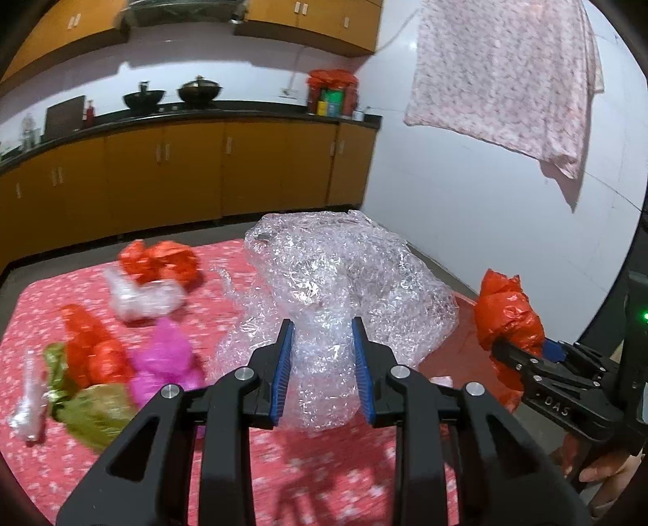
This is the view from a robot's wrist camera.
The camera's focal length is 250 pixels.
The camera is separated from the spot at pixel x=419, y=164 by 1.46 m.
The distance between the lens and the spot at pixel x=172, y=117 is 0.99 m.
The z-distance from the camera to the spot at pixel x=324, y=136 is 1.53 m.
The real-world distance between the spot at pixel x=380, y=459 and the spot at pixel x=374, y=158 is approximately 1.95 m.
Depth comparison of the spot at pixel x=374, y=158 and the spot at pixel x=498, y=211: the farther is the spot at pixel x=374, y=158.
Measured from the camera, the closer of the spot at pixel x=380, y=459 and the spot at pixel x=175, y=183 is the spot at pixel x=380, y=459.
